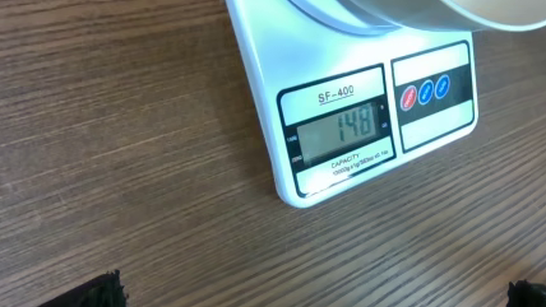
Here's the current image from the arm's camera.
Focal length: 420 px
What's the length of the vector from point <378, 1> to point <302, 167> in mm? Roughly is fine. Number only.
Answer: 86
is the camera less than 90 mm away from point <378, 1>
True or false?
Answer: False
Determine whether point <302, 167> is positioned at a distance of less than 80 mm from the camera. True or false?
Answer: False
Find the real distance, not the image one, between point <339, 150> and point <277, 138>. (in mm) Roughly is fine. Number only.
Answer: 37
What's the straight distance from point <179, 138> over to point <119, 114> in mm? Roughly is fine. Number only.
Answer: 27
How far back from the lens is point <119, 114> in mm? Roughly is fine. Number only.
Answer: 188
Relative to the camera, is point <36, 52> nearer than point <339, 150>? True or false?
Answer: True
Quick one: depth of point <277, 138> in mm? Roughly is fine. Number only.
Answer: 196
